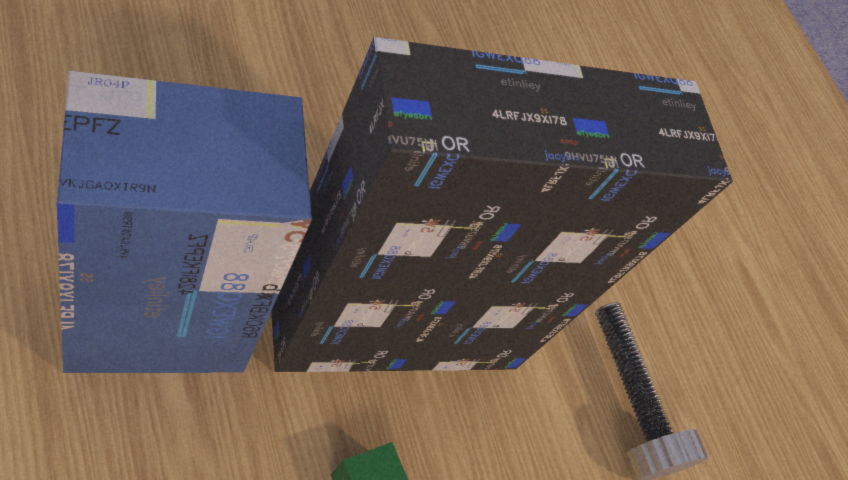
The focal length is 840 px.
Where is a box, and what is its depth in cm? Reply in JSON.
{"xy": [174, 222], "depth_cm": 34.3}
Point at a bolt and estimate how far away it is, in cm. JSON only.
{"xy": [644, 402], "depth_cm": 55.1}
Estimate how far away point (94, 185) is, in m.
0.328
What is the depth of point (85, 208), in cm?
32.6
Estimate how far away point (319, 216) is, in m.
0.420
